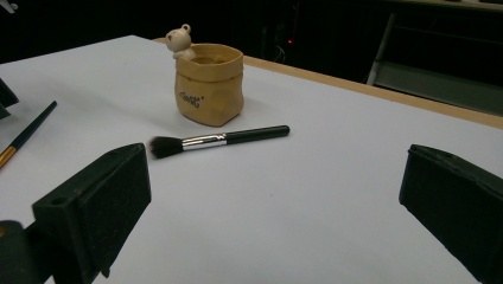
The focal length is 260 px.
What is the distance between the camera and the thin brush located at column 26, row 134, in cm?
27.9 cm
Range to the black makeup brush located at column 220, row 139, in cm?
27.0 cm
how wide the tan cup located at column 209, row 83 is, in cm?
7.7 cm
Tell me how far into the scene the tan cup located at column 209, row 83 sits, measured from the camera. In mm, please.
272 mm
